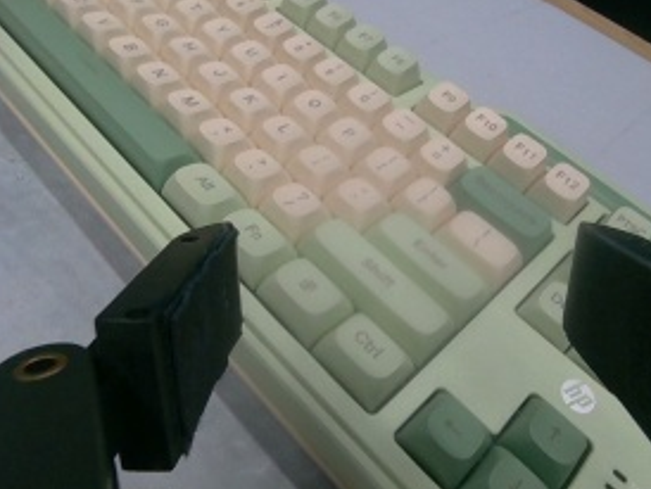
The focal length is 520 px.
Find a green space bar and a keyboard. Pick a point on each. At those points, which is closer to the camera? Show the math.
Green space bar: at (141, 134), depth ~ 16.5 cm
Keyboard: at (217, 96), depth ~ 18.9 cm
Compare the depths: 16.5 < 18.9
Answer: green space bar
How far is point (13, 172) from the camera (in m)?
0.179
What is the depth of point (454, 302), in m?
0.150
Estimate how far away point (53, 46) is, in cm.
18.5
